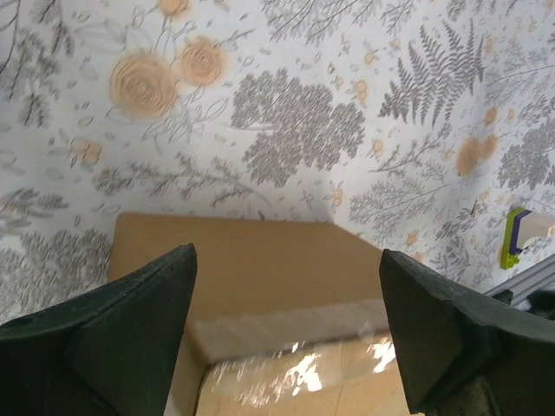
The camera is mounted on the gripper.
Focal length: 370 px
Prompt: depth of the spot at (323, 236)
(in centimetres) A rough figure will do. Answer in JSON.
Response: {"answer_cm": 30}

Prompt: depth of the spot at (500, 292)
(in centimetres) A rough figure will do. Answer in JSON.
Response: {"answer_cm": 60}

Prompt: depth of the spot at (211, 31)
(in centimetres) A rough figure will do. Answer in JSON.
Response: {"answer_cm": 24}

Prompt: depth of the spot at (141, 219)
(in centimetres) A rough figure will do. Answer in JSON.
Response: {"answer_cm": 25}

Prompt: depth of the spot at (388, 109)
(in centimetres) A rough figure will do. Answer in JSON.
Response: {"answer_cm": 34}

